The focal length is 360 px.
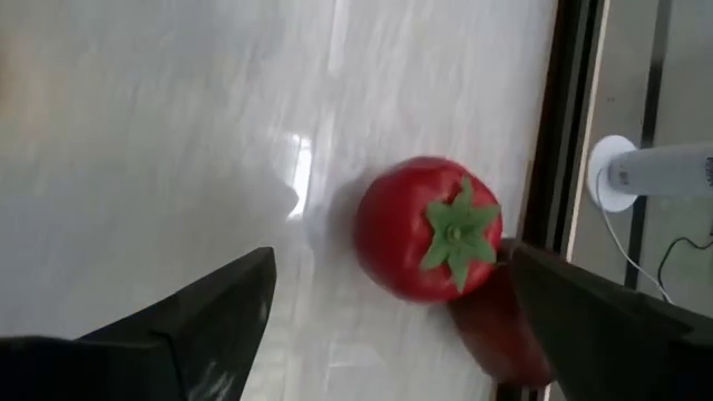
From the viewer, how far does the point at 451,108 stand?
8.50 inches

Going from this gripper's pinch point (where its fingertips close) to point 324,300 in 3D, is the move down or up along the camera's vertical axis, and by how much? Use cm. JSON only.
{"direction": "down", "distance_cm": 3.5}

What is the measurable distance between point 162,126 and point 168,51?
0.116 ft

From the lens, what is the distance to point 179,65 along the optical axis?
0.170 m

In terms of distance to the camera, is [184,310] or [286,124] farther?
[286,124]

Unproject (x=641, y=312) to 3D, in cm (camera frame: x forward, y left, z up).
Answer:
(6.7, -5.3, -2.1)

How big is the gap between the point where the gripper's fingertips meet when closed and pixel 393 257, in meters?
0.051

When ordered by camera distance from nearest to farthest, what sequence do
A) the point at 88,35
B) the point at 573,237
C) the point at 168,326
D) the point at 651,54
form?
1. the point at 168,326
2. the point at 88,35
3. the point at 573,237
4. the point at 651,54

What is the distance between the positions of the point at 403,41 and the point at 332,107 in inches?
2.28

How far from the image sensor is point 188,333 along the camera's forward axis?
6.9 centimetres

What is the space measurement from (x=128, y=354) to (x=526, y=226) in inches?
9.12

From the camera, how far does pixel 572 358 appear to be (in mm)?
88

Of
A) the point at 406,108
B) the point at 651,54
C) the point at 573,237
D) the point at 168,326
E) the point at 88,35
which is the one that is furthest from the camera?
the point at 651,54

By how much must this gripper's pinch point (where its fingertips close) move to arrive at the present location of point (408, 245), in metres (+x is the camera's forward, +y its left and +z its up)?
(0.046, -0.010, 0.000)

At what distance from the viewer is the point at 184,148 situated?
0.172 m

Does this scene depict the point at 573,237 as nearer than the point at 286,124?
No

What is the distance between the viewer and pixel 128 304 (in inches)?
6.58

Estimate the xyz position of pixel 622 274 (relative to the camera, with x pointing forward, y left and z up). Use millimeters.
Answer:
(1514, -1106, -306)

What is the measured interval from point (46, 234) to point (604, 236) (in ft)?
5.736

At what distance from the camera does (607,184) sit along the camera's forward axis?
1.388 m

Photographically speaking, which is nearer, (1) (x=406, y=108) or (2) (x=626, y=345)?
(2) (x=626, y=345)

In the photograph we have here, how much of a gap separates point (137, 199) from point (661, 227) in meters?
2.019

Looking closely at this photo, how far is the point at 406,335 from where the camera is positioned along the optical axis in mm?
213

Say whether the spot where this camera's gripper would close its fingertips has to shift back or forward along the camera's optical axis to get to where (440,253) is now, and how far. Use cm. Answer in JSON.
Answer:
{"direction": "forward", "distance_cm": 4.3}

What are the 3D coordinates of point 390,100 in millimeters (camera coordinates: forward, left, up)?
(204, -17, 57)

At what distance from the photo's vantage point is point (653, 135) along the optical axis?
57.13 inches

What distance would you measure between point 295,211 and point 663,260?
1985mm
